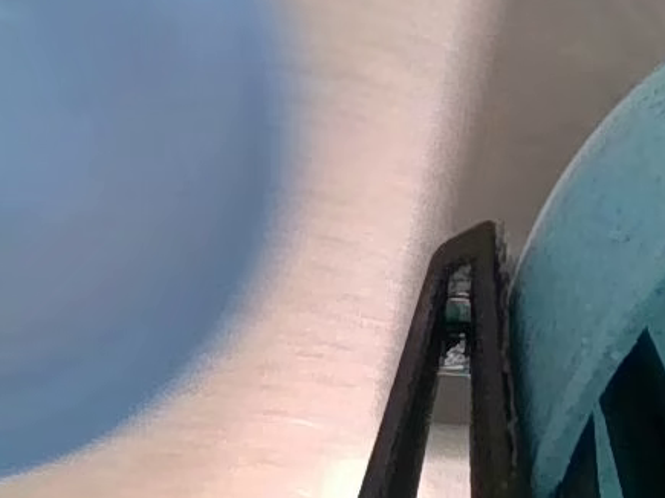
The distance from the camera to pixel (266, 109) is 310 millimetres.
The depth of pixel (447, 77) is 329 millimetres.
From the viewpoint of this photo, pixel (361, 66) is 320 millimetres away.
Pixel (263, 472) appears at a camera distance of 350 millimetres.
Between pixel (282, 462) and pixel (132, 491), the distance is 52 millimetres.
